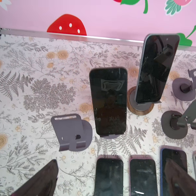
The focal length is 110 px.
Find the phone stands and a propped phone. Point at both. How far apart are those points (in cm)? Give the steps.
Phone stands: at (69, 129), depth ≈ 23.6 cm
Propped phone: at (109, 101), depth ≈ 22.5 cm
Difference in the image plane ≈ 10.1 cm
Depth difference = 23.6 - 22.5 = 1.1 cm
Total distance = √(difference in the image plane² + depth difference²) = √(10.1² + 1.1²) = 10.2 cm
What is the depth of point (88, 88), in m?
0.36
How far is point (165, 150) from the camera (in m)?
0.31
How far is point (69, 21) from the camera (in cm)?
40.0
